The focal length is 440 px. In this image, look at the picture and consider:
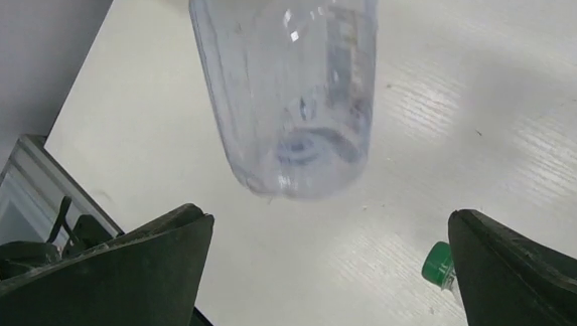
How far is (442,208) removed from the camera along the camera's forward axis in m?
0.35

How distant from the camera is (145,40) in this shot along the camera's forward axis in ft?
1.85

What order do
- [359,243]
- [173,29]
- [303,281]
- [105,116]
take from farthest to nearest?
[105,116], [173,29], [303,281], [359,243]

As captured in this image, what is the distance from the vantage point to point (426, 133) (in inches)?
14.39

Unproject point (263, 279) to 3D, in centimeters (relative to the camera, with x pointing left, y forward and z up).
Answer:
(2.4, 43.7, -11.6)

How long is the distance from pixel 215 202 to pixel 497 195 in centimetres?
28.5

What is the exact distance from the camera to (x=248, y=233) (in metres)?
0.45

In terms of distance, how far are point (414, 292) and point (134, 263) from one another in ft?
1.00

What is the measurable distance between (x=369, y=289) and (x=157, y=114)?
12.83 inches

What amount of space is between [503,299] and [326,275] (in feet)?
1.02

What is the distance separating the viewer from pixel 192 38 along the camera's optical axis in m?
0.52

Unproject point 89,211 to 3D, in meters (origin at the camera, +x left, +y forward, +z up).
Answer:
(0.251, 0.579, -0.062)

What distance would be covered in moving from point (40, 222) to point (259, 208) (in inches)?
14.03

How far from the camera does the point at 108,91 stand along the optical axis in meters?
0.59

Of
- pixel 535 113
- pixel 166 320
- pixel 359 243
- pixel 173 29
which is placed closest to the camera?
pixel 166 320

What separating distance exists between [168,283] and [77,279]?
35 millimetres

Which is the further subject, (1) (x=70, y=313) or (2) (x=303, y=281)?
(2) (x=303, y=281)

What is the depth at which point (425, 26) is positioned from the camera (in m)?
0.38

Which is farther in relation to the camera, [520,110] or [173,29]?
[173,29]

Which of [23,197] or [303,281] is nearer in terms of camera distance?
[303,281]

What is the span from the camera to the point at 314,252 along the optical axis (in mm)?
410

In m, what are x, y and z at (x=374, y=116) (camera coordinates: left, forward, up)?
(-0.079, 0.393, 0.043)

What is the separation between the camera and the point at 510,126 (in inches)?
12.98
